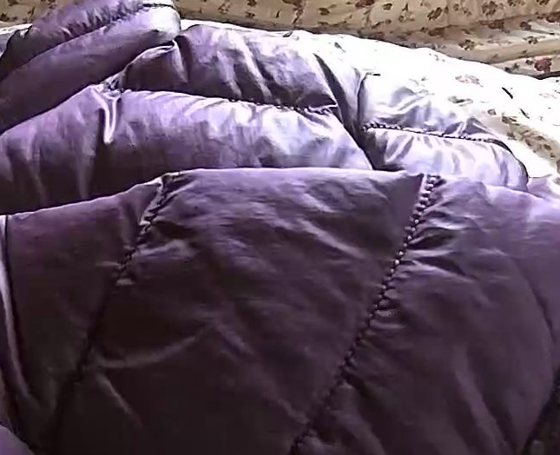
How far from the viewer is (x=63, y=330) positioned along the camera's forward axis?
105mm

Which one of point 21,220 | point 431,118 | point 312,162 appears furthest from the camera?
point 431,118

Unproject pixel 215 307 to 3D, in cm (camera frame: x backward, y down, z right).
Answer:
(-10.3, 1.5, -1.3)

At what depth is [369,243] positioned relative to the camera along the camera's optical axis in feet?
0.36

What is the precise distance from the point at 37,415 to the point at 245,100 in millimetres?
110

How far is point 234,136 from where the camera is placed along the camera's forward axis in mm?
146

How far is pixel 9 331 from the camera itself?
4.13 inches

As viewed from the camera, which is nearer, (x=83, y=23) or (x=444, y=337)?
(x=444, y=337)

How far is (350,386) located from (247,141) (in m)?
0.07

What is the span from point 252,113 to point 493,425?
0.348 ft

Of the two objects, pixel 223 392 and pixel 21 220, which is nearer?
pixel 223 392

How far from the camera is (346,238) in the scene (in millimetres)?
110

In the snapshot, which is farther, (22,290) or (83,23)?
(83,23)

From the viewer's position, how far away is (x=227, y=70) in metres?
0.17

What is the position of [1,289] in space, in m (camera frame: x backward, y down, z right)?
(-0.109, 0.011, -0.063)

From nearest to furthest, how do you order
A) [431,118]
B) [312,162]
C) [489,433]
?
[489,433] → [312,162] → [431,118]

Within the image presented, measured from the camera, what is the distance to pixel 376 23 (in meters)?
0.71

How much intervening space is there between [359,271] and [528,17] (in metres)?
0.82

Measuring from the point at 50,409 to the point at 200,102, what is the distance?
0.10 metres

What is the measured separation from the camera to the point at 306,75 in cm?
17.5

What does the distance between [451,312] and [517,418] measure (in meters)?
0.03

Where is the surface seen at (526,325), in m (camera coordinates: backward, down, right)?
(-0.105, 0.019, 0.053)

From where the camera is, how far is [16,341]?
105mm
